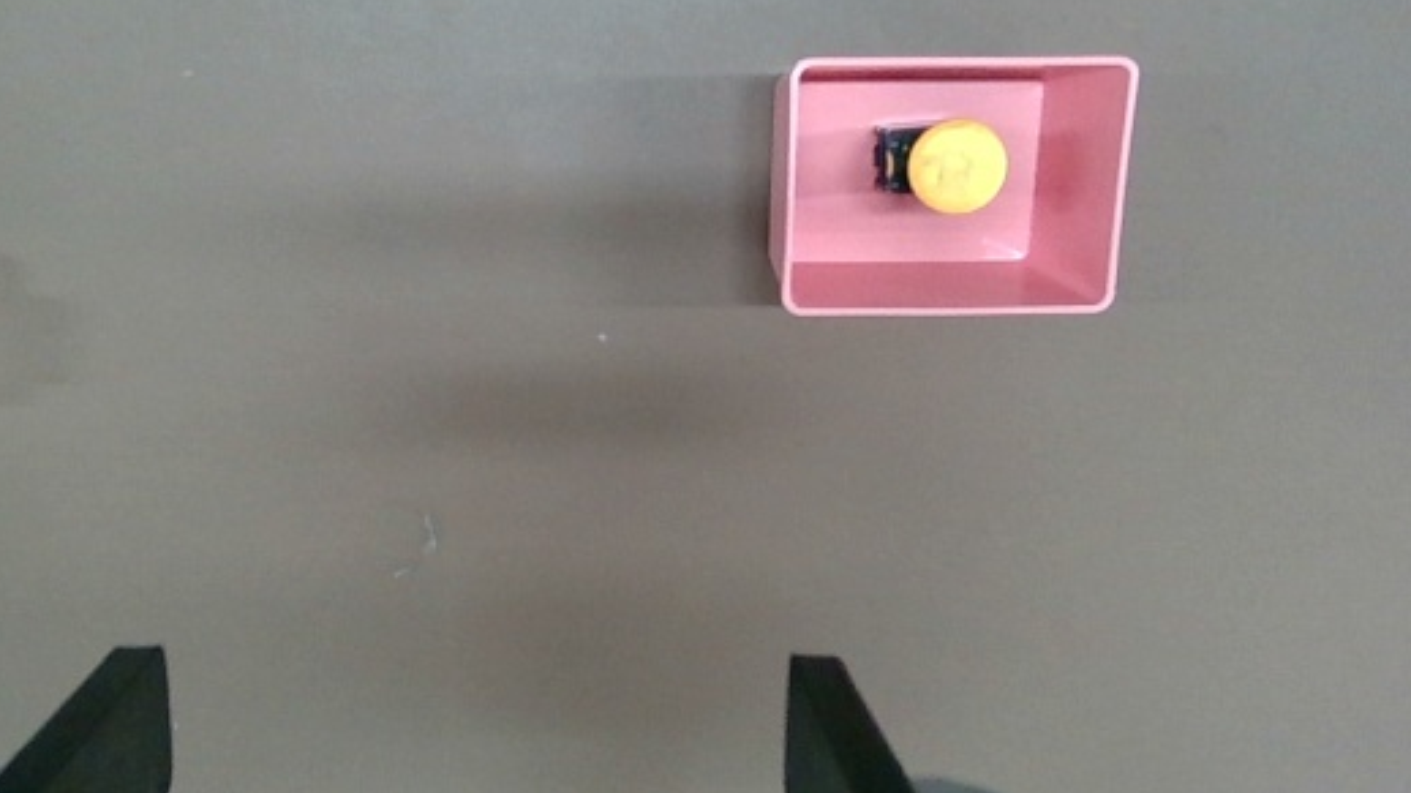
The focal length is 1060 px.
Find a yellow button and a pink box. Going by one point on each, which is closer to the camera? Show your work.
Yellow button: at (960, 164), depth ≈ 42.7 cm
Pink box: at (862, 252), depth ≈ 52.0 cm
Comparison: 42.7 < 52.0
Closer: yellow button
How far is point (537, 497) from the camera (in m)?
0.553
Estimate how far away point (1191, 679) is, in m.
0.576
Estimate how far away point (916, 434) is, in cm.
54.5
